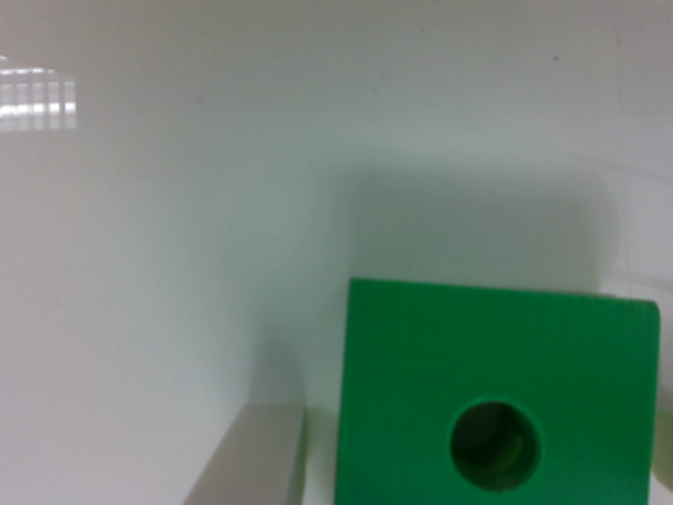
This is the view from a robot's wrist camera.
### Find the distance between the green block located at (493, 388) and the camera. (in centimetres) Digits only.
12

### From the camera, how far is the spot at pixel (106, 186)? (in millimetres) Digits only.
152

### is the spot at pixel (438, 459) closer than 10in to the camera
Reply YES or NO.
YES.

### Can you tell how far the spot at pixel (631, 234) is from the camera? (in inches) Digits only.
6

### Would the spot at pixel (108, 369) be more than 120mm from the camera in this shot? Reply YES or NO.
YES.

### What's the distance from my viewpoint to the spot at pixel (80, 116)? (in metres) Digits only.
0.15

